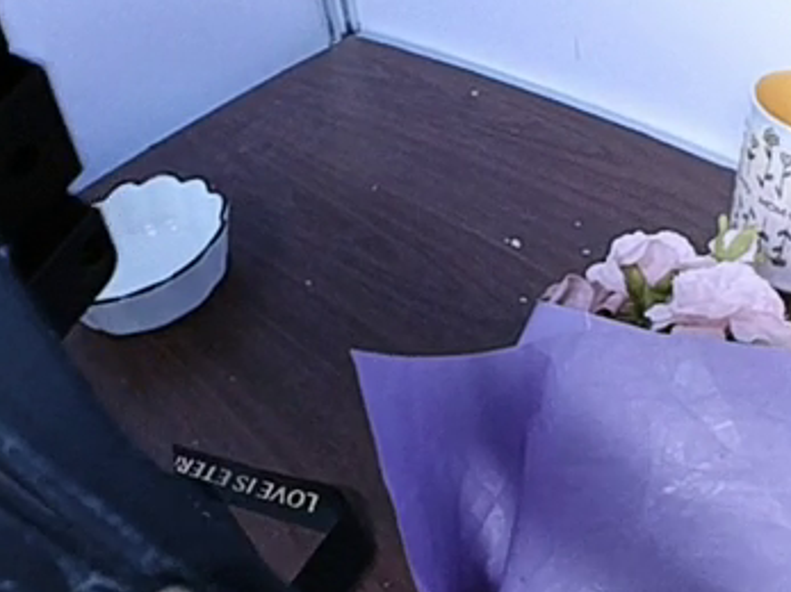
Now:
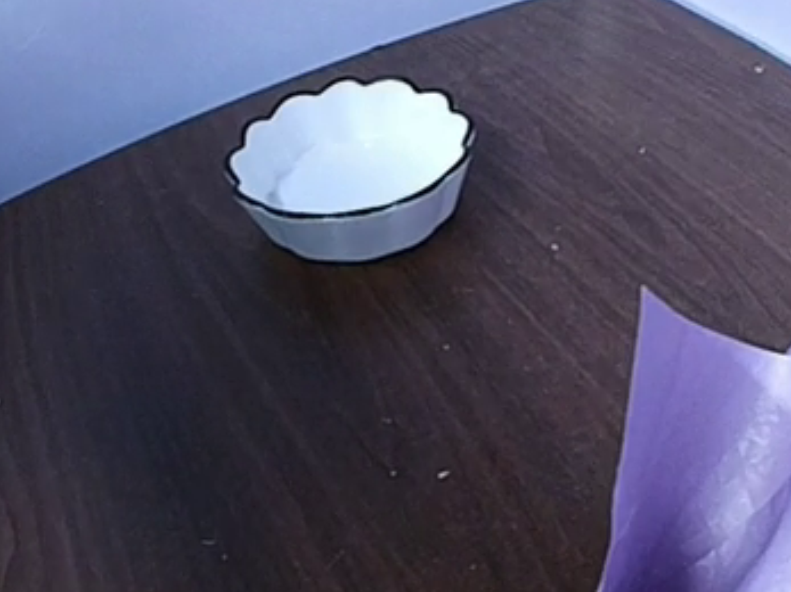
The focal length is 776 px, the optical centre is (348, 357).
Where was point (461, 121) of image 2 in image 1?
[217, 199]
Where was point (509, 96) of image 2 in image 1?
[263, 166]
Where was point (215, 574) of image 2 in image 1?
hidden
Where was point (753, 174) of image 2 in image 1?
[469, 184]
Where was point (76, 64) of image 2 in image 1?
out of view
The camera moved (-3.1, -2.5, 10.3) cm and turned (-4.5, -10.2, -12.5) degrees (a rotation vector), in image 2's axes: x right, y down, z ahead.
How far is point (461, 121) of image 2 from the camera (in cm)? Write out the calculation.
Same point in image 1: (217, 199)
Lens distortion: too large to triangulate
Depth ≈ 42.1 cm
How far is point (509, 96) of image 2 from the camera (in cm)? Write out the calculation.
Same point in image 1: (263, 166)
Lens distortion: too large to triangulate
Depth ≈ 51.2 cm
